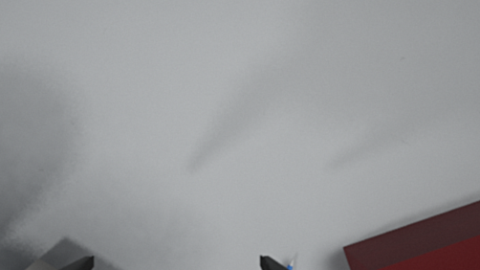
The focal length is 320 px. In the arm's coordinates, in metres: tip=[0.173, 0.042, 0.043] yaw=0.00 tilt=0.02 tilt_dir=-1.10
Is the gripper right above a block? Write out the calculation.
Block: at (442, 258)
Going straight down, the gripper lands at: (183, 220)
Error right in the picture ≈ 0.133 m
Error up in the picture ≈ -0.009 m
Picture right, in the arm's axes = (cos(yaw), sin(yaw)) = (cos(0.00), sin(0.00)) = (1.000, 0.000)
Picture up, in the arm's axes = (-sin(yaw), cos(yaw)) = (0.000, 1.000)
Move = error right × picture right + error up × picture up = 0.133 × (1.000, 0.000) + (-0.009) × (0.000, 1.000) = (0.133, -0.009) m
Target = tip + move = (0.173, 0.042) + (0.133, -0.009) = (0.306, 0.033) m
Distance to move = √(0.133² + (-0.009)²) = 0.133 m
Lined up (within 0.02 m)? 0.133 ≥ 0.02, so no
